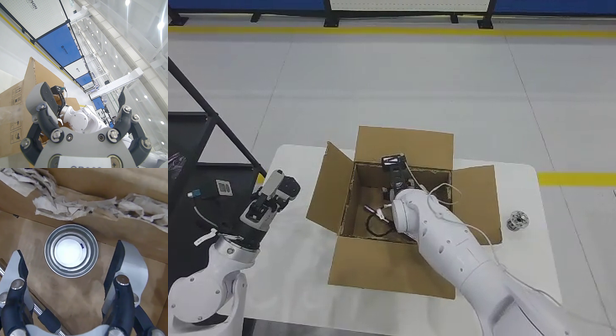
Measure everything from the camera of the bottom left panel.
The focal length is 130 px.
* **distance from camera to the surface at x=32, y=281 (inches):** 8.0
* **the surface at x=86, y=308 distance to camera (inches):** 8.2
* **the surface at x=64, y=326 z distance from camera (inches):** 8.2
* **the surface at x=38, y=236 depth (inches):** 7.7
